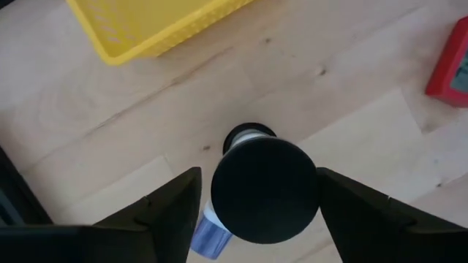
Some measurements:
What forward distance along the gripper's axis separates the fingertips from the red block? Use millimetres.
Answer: Approximately 80 millimeters
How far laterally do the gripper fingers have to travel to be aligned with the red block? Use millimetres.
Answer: 147 millimeters to the right
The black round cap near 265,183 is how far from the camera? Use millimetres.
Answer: Approximately 93 millimeters
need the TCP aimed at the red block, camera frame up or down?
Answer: Up
